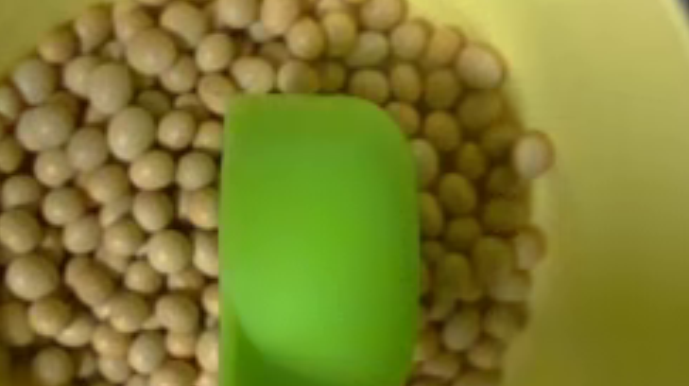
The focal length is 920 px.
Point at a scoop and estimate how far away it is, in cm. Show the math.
Location: (316, 171)
Edges: (221, 361), (408, 366)
Size in the image = √((408 − 221)² + (366 − 361)²) = 187 px
Physical size ≈ 2.3 cm
Distance = focal length × physical size / size in the image = 920 × 2.3 / 187 = 11.3 cm
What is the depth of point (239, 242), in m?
0.106
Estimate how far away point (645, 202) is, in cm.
12.1
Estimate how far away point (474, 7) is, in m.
0.136
